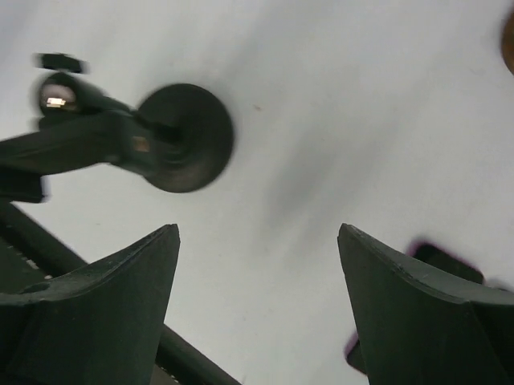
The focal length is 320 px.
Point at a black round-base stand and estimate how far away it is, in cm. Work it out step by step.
Pixel: (191, 122)
Endpoints: (181, 84), (194, 190)
Apparent span = √((194 - 181)² + (190 - 84)²) = 107 px
Physical span ≈ 11.1 cm
Depth = focal length × physical span / apparent span = 320 × 11.1 / 107 = 33.2 cm
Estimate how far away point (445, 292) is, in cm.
7.1
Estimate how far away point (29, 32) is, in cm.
35.0
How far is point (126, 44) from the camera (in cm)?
33.8
